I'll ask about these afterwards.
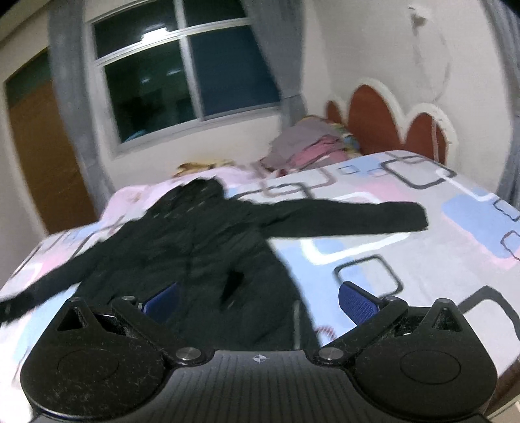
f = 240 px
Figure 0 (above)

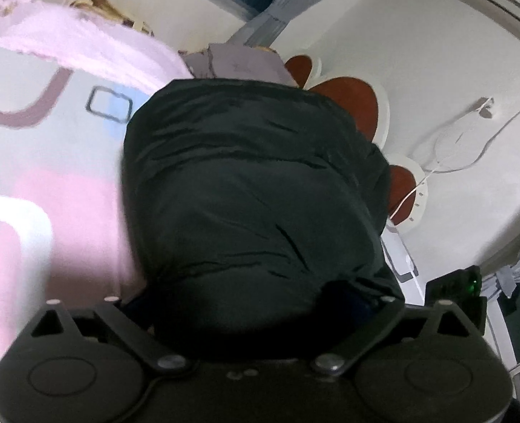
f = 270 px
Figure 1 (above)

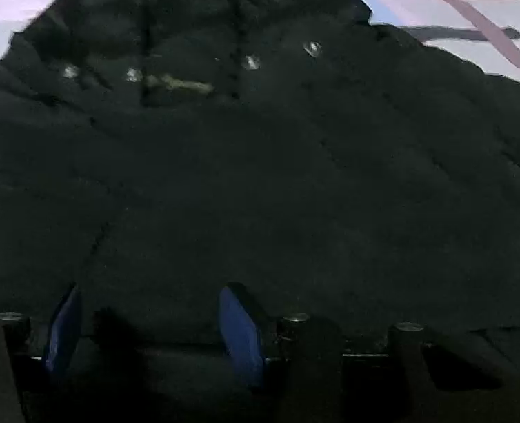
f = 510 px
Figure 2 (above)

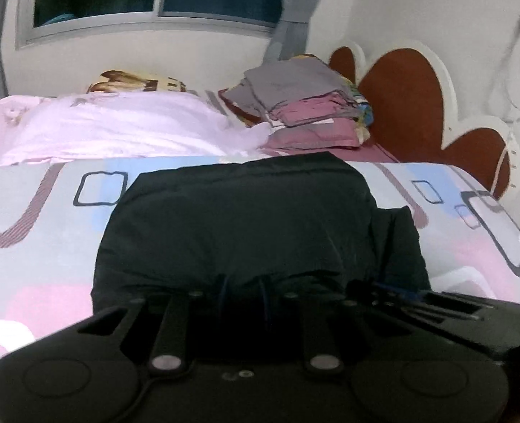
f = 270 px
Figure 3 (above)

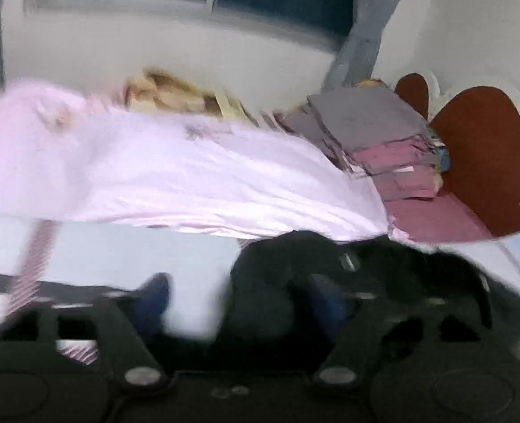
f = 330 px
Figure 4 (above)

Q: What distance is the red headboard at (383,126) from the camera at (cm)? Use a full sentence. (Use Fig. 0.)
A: Relative to the camera, the red headboard at (383,126) sits at a depth of 124.5cm.
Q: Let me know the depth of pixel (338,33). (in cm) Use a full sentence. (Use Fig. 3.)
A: Pixel (338,33) lies at roughly 133.0cm from the camera.
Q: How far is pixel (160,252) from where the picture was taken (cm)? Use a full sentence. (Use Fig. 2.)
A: From the lens, pixel (160,252) is about 20.6cm away.
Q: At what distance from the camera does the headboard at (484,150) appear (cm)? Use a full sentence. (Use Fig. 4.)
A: The range from the camera to the headboard at (484,150) is 113.2cm.
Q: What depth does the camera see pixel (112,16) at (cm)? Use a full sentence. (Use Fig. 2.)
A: Measured from the camera, pixel (112,16) is 34.8cm away.
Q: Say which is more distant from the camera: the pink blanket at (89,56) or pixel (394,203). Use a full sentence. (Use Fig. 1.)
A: Depth comparison of the pink blanket at (89,56) and pixel (394,203): the farther is pixel (394,203).
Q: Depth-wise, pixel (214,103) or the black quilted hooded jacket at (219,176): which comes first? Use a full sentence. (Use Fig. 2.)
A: Weighing pixel (214,103) against the black quilted hooded jacket at (219,176) for camera distance, the nearer is the black quilted hooded jacket at (219,176).
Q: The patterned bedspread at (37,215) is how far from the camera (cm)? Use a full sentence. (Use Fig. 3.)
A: The patterned bedspread at (37,215) lies at roughly 23.0cm from the camera.
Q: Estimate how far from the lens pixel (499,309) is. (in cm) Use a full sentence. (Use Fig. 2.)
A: The camera depth at pixel (499,309) is 18.6cm.
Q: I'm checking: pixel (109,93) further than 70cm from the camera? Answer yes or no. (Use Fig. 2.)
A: No.
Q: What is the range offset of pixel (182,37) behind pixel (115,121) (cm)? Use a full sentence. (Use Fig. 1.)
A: Pixel (182,37) is farther from the camera than pixel (115,121) by 94.5cm.
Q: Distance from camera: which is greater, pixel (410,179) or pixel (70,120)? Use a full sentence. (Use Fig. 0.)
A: Of pixel (410,179) and pixel (70,120), the one with the larger depth is pixel (70,120).
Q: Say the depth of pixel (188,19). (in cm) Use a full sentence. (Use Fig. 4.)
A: In camera coordinates, pixel (188,19) has a depth of 121.7cm.
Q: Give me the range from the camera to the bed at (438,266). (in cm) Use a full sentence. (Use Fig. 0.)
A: The z-distance from the camera to the bed at (438,266) is 34.9cm.
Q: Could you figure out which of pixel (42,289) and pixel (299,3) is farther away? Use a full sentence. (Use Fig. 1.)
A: Looking at pixel (42,289) and pixel (299,3), the one further back is pixel (299,3).
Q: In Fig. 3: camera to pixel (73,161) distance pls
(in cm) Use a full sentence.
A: Pixel (73,161) sits 32.3cm from the camera.
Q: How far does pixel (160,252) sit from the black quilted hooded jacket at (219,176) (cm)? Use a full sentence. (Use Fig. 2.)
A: The 3D distance between the black quilted hooded jacket at (219,176) and pixel (160,252) comes to 5.2cm.
